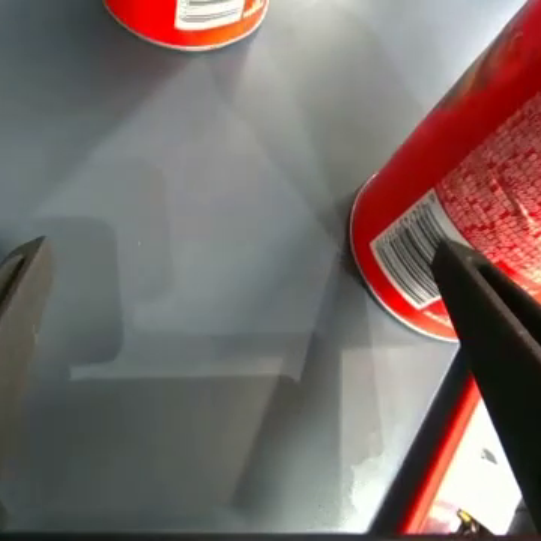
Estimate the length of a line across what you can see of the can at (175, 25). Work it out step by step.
True span ≈ 5.1 cm
Edges: (122, 25), (259, 25)
Apparent span = 259 - 122 = 137 px
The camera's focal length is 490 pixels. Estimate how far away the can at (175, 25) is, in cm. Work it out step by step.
Distance = focal length × true span / apparent span = 490 × 5.1 / 137 = 18.2 cm
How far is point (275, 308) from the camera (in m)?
0.15
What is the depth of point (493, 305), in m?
0.10
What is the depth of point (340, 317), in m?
0.15
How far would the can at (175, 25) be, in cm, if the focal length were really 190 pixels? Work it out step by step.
Distance = focal length × true span / apparent span = 190 × 5.1 / 137 = 7.1 cm
